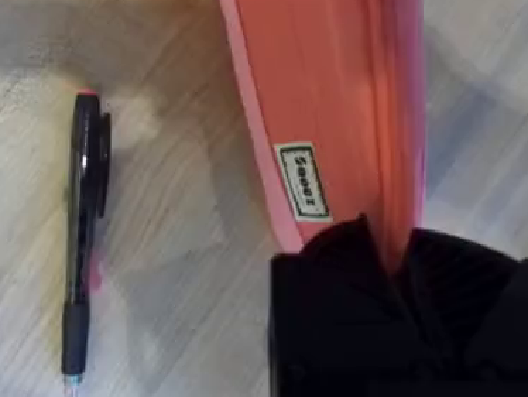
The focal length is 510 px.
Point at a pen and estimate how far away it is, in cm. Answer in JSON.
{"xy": [82, 249], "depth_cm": 23.1}
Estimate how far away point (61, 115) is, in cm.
22.8
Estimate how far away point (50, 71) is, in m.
0.224
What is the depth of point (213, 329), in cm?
26.3
